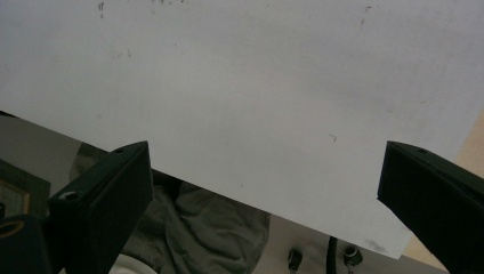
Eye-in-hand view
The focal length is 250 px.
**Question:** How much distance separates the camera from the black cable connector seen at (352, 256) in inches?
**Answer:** Somewhere near 35.4 in.

